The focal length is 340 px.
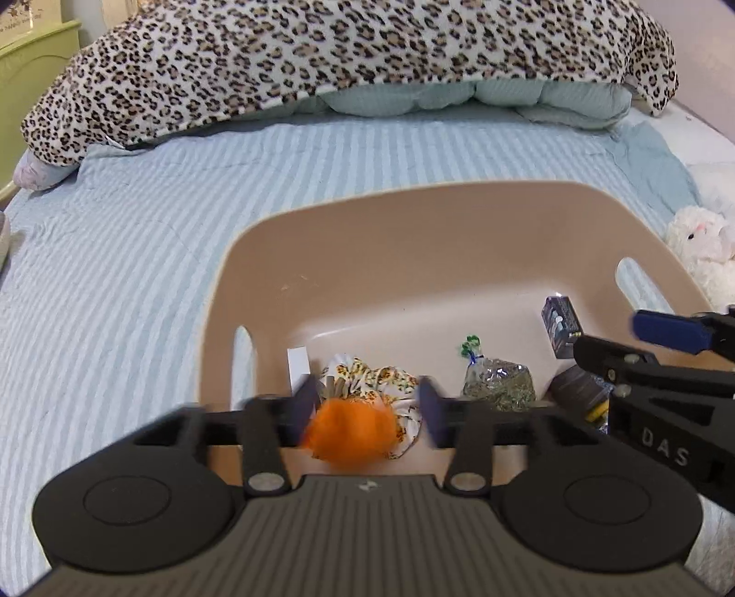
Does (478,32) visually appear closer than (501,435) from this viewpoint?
No

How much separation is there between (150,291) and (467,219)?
32.1cm

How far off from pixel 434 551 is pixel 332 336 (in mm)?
245

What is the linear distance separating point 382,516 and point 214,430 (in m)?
0.054

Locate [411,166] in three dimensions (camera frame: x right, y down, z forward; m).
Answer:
(0.062, -0.192, 0.467)

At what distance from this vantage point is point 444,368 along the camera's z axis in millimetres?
262

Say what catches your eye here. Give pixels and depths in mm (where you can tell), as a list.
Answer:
- green packet [499, 386]: 216 mm
- beige bin [414, 221]: 238 mm
- floral cloth [381, 384]: 235 mm
- white card [299, 368]
- orange toy [350, 434]
- dark blue box [562, 324]: 255 mm

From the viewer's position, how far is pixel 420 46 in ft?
1.490

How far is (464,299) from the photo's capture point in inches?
11.66

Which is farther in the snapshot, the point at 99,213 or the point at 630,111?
the point at 630,111

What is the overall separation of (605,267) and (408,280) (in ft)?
0.573

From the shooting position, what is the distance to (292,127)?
527 mm

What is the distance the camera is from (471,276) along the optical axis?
11.19 inches

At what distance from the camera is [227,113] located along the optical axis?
1.756ft

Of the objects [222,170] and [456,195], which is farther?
[222,170]

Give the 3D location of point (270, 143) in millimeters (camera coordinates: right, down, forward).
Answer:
(-162, -258, 509)

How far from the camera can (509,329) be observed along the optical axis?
0.280 m

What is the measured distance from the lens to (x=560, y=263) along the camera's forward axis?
0.279m
